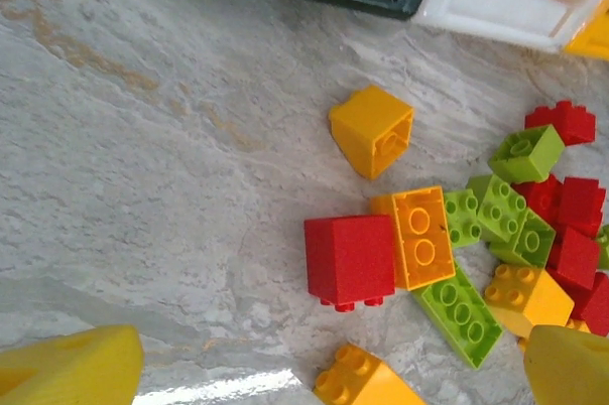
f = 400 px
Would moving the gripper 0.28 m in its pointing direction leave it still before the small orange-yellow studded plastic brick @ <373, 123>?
no

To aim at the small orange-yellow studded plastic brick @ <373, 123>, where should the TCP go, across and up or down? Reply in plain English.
Pointing the fingers straight at the small orange-yellow studded plastic brick @ <373, 123> calls for a shift of 0.020 m right and 0.021 m up.

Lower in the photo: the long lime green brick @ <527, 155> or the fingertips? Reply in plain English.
In the photo, the fingertips appear lower than the long lime green brick @ <527, 155>.

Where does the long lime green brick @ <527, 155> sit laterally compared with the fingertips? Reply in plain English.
To line the gripper up with the long lime green brick @ <527, 155>, it needs to move 0.124 m right.

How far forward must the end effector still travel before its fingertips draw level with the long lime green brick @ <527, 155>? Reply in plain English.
Projected onto the approach axis, the distance from the fingertips to the long lime green brick @ <527, 155> comes to 0.170 m.

